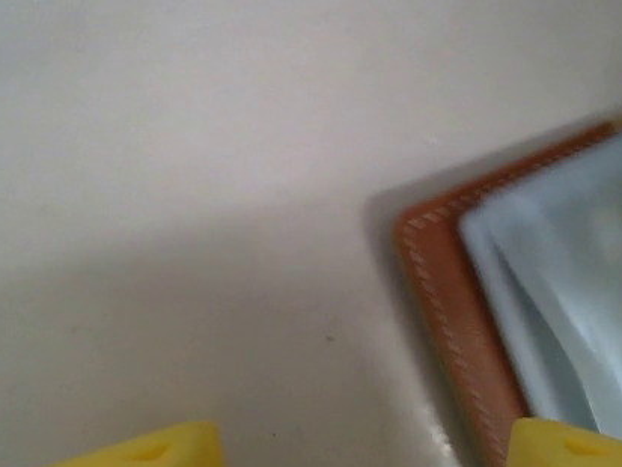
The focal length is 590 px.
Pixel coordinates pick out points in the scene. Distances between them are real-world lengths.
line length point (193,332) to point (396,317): 38 mm
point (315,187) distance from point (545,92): 55 mm
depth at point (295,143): 111 mm
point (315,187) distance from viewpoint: 111 mm
